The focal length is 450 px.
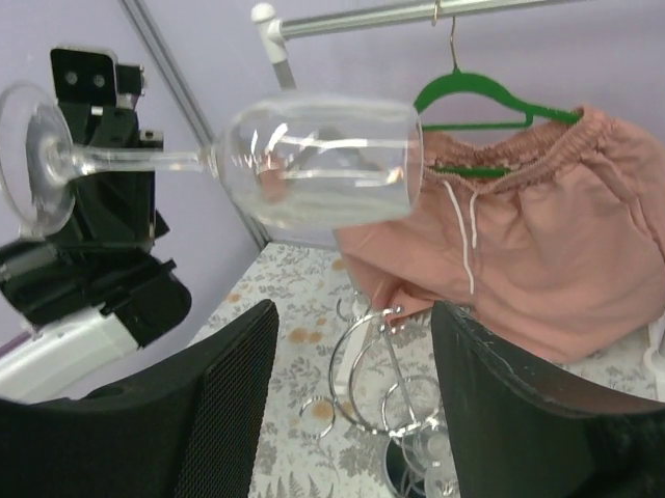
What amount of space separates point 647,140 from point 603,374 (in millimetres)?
395

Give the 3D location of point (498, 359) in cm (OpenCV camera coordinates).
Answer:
(3.4, 2.3, 9.0)

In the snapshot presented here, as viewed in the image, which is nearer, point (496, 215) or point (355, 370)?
point (496, 215)

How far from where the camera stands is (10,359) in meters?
0.370

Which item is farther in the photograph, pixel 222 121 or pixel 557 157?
pixel 222 121

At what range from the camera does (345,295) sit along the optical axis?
3.113 feet

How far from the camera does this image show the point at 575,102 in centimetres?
59.5

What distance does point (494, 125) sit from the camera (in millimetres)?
500

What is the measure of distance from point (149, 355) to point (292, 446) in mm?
402

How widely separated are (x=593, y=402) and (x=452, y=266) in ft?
2.179

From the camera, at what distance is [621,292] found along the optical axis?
529 mm

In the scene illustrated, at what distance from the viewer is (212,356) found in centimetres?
9.6

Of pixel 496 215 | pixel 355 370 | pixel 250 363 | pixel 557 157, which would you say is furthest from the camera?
pixel 355 370

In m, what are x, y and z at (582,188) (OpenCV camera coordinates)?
(0.271, -0.066, 0.471)

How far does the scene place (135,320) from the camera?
0.408 metres

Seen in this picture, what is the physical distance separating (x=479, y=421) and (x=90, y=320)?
0.378 m

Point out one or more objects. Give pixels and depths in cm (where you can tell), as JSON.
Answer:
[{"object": "glass", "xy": [322, 160]}, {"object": "rack", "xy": [379, 363], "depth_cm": 79.7}]

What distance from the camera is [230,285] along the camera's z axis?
1.138 metres
